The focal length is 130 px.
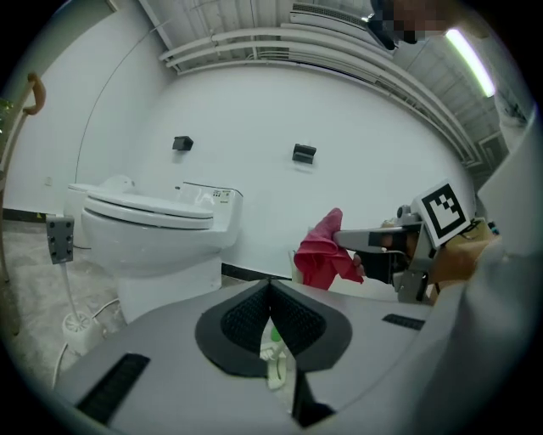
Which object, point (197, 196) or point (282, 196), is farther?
point (282, 196)

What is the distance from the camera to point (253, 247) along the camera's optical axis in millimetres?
938

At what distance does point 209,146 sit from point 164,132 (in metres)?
0.742

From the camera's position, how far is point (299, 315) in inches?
2.82

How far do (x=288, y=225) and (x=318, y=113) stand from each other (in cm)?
111.9

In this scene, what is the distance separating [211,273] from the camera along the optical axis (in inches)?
24.91

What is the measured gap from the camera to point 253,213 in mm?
952

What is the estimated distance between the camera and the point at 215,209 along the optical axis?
63.6cm

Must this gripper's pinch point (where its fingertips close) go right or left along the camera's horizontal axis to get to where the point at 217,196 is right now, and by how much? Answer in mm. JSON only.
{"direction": "left", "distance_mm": 289}

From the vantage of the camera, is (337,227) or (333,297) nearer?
(333,297)

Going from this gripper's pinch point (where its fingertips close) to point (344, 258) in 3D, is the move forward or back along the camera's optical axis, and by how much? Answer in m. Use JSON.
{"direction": "forward", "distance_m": 0.076}

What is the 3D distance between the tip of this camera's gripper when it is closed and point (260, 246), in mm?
844

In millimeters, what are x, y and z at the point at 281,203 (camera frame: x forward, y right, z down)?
(948, 88, -117)

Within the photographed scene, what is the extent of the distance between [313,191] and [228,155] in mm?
759

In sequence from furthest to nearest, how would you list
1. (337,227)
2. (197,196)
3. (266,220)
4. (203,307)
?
(266,220) → (197,196) → (337,227) → (203,307)

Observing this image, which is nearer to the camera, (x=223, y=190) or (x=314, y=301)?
(x=314, y=301)

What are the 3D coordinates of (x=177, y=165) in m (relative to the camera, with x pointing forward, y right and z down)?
(1.003, -0.865, -0.509)

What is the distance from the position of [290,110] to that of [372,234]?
135.4cm

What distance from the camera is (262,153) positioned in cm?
97.3

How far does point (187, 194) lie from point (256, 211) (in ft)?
1.598

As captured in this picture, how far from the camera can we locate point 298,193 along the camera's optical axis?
94.8 centimetres

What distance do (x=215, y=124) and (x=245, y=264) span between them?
130.4cm

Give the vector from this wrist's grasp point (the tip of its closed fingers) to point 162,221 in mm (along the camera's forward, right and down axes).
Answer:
(135, -255, -48)

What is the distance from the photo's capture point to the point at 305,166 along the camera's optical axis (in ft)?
3.142

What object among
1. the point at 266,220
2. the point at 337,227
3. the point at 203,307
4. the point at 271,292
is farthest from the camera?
the point at 266,220

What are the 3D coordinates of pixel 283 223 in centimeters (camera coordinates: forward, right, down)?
(93.9, 10.5, 3.5)

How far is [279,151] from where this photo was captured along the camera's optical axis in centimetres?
96.9
